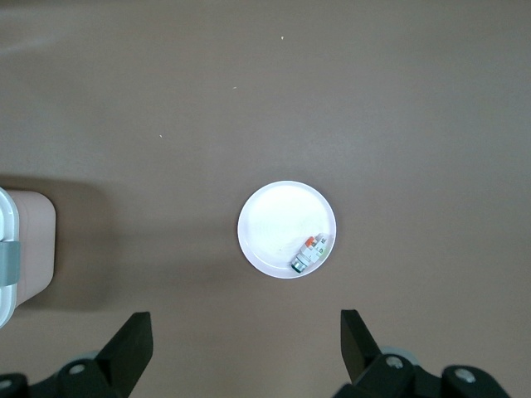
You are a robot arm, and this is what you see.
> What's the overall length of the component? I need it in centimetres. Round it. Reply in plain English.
Approximately 9 centimetres.
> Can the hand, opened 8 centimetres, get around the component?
Yes
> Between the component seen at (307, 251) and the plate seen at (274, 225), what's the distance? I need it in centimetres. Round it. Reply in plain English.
The distance is about 8 centimetres.
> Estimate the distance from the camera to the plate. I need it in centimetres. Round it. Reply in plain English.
Estimated at 62 centimetres.
